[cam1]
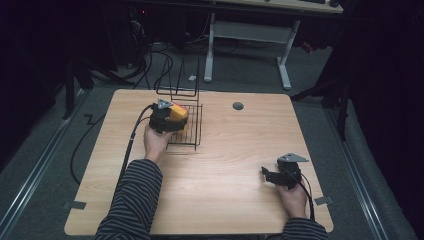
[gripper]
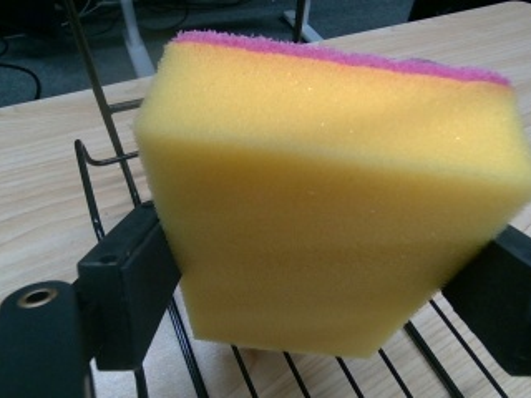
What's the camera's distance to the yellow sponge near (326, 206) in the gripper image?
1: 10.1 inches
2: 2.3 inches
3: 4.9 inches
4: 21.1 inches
2
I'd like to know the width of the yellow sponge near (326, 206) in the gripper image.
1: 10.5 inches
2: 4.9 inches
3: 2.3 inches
3
